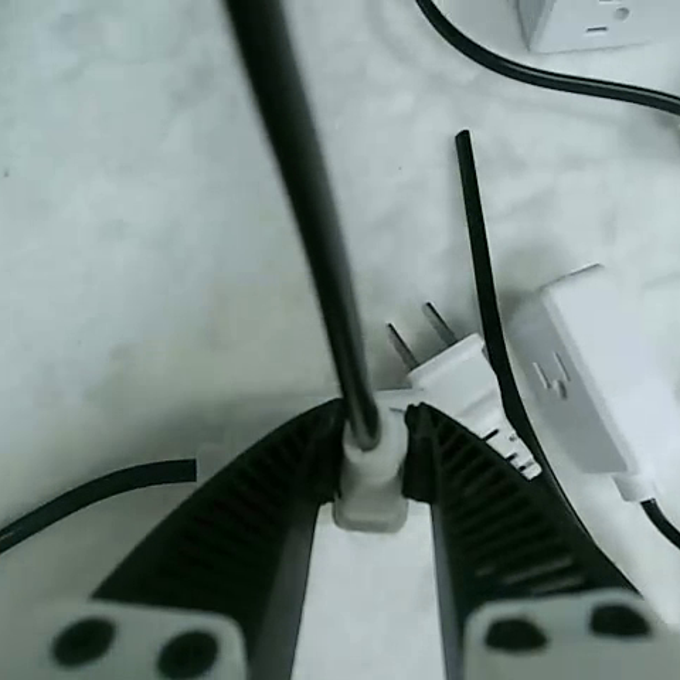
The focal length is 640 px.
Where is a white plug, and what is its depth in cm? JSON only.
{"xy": [604, 393], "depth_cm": 14.6}
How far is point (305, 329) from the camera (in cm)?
17.3
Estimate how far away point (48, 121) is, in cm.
18.1
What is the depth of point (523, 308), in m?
0.16
